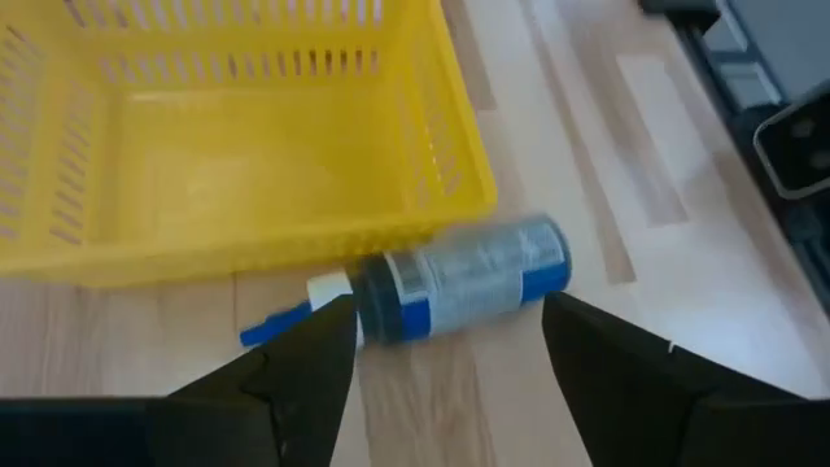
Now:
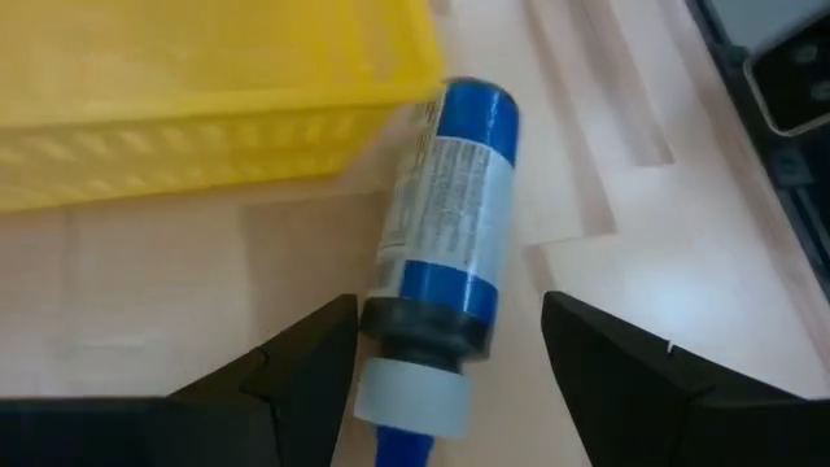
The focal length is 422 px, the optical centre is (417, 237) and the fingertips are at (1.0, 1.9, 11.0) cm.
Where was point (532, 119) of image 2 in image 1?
[561, 187]
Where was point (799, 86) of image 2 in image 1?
[800, 155]
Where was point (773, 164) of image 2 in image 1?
[786, 221]
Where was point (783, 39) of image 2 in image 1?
[784, 115]
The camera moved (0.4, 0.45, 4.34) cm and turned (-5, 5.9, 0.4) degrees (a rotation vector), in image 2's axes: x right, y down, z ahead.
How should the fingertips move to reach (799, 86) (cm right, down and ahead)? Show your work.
In image 1: (800, 155)
Lens distortion: small
Corrected for the turn = (800, 155) rotated by (5, -5.9, -0.4) degrees = (733, 122)
Parallax in x = 733 - 799 = -66 px
Pixels from centre = 733 - 417 = 316 px
Depth = (focal length * move right - pixels from centre * move ahead) / parallax = (422 * 0.4 - 316 * 4.34) / (-66) = (168.8 - 1371.44) / (-66) = -1202.64 / (-66) = 18.2 cm
Right of the camera ≈ 16.7 cm
Down from the camera ≈ -6.6 cm
Offset = (right, down, depth) - fingertips = (16.7, -6.6, 18.2) - (1.0, 1.9, 11.0) = (15.7, -8.5, 7.2) cm
Would the fingertips close on that exact spot? no
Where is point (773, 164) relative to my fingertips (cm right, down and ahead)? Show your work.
In image 1: (786, 221)
Lens distortion: small
Corrected for the turn = (786, 221) rotated by (5, -5.9, -0.4) degrees = (717, 184)
Parallax in x = 717 - 773 = -56 px
Pixels from centre = 717 - 417 = 300 px
Depth = (focal length * move right - pixels from centre * move ahead) / parallax = (422 * 0.4 - 300 * 4.34) / (-56) = (168.8 - 1302) / (-56) = -1133.2 / (-56) = 20.2 cm
Right of the camera ≈ 17.3 cm
Down from the camera ≈ -3.6 cm
Offset = (right, down, depth) - fingertips = (17.3, -3.6, 20.2) - (1.0, 1.9, 11.0) = (16.3, -5.5, 9.2) cm
Would the fingertips close on that exact spot? no
